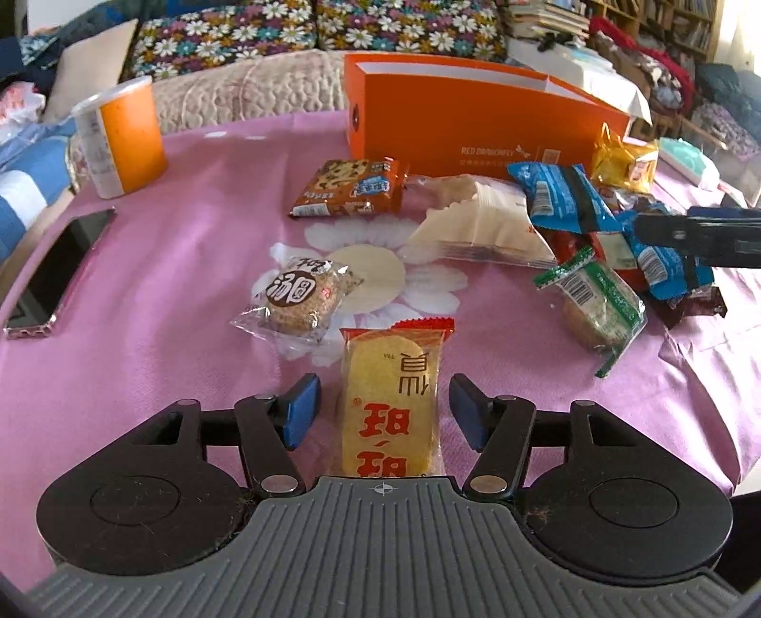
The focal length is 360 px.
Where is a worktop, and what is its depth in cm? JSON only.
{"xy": [142, 371], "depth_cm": 15.9}
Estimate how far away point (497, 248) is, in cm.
20.6
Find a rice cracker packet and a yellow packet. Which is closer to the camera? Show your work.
Rice cracker packet: pixel (392, 399), depth ≈ 13.4 cm
Yellow packet: pixel (623, 161), depth ≈ 27.0 cm
Depths: 13.4 < 27.0
Closer: rice cracker packet
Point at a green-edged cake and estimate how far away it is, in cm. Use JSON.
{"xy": [599, 304], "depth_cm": 18.4}
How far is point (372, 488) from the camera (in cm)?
6.0
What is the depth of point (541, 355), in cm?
18.5
